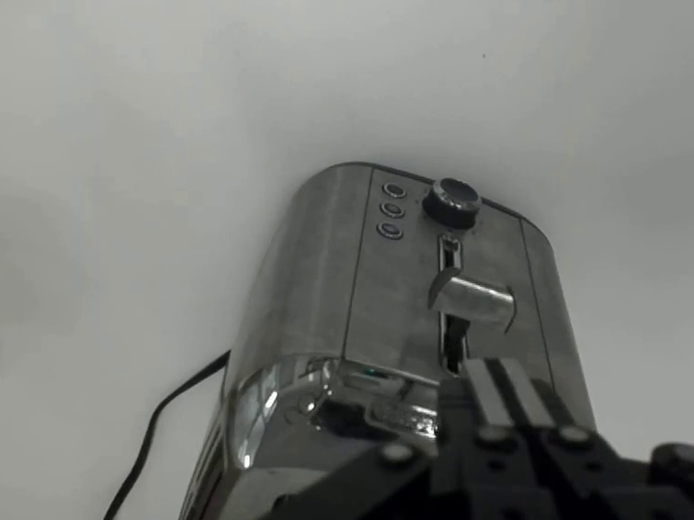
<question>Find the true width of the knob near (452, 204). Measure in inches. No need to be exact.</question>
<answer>1 inch</answer>
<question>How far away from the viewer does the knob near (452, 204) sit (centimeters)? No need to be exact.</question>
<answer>31 centimeters</answer>
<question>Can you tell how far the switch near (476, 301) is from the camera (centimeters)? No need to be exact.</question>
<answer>25 centimeters</answer>
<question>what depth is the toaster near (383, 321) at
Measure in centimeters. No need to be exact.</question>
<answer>25 centimeters</answer>
